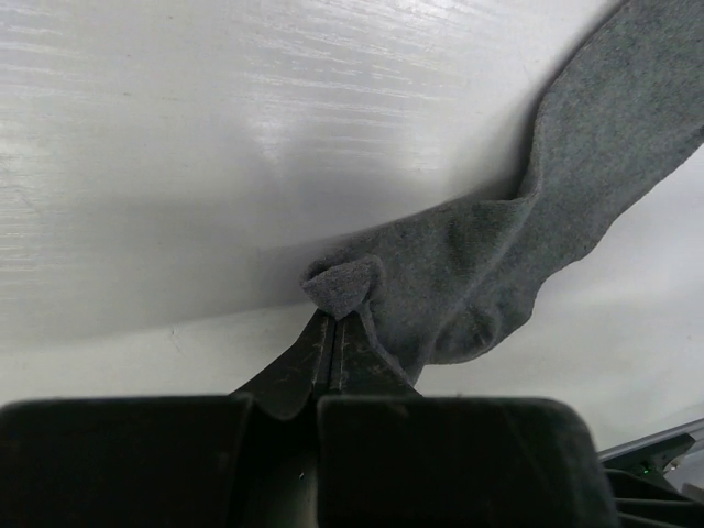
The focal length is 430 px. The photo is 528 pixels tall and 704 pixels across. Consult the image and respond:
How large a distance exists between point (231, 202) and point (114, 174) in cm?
3.0

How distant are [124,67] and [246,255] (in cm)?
5.9

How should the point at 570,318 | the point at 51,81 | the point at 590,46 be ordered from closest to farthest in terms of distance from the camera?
the point at 51,81 < the point at 590,46 < the point at 570,318

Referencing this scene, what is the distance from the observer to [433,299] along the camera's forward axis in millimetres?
175

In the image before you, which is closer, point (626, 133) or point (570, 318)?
point (626, 133)

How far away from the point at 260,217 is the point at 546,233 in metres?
0.12

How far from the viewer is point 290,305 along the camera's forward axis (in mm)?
153

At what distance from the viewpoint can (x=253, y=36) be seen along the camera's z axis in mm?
102

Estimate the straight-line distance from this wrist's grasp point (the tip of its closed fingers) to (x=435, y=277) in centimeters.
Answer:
4.5

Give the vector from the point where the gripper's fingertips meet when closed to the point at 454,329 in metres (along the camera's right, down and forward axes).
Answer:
(0.051, 0.011, 0.045)

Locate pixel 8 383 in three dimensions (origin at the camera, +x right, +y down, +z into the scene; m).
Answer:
(-0.104, 0.034, 0.127)

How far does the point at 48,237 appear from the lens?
0.11 m

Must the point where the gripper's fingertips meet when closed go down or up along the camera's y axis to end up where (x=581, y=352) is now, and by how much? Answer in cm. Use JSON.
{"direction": "down", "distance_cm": 3.5}

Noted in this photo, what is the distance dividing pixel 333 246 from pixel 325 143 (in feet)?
0.12

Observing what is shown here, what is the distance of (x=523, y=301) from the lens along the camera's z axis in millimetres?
198

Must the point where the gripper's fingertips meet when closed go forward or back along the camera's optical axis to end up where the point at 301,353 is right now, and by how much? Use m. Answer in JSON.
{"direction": "back", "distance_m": 0.049}

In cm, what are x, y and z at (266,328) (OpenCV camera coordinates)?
(-3.2, 2.1, 15.5)

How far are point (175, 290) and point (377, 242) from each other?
0.07m

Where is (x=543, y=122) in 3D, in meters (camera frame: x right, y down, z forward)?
(0.065, -0.051, 0.147)

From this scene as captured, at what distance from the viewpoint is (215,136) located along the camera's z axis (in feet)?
0.36

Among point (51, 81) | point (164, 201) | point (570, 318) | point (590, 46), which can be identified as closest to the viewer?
point (51, 81)

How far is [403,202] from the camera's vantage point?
14.7 centimetres

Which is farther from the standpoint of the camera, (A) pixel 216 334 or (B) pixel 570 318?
(B) pixel 570 318

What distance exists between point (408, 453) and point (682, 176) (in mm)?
233

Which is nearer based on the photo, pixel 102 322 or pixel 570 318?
pixel 102 322

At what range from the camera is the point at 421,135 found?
13.5 centimetres

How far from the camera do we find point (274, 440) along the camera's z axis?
4.6 centimetres
